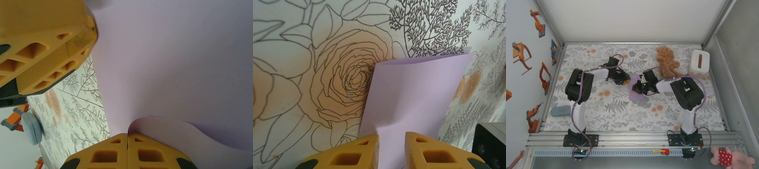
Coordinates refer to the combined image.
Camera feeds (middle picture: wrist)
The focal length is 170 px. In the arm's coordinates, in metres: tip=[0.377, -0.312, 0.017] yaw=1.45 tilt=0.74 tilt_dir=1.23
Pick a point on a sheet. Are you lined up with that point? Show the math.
Sheet: at (415, 91)
Where the gripper would land if lowered vertically: (384, 134)
Offset right in the image ≈ 0.024 m
Offset up in the image ≈ 0.020 m
Image right, in the arm's axes = (cos(yaw), sin(yaw)) = (cos(1.45), sin(1.45)) = (0.121, 0.993)
Image up, in the arm's axes = (-sin(yaw), cos(yaw)) = (-0.993, 0.121)
Move = offset right × image right + offset up × image up = 0.024 × (0.121, 0.993) + 0.020 × (-0.993, 0.121) = (-0.017, 0.026) m
Goal = tip + move = (0.377, -0.312) + (-0.017, 0.026) = (0.360, -0.286) m
Length of the move = √((-0.017)² + 0.026²) = 0.031 m
Lined up (within 0.02 m)? 0.031 ≥ 0.02, so no
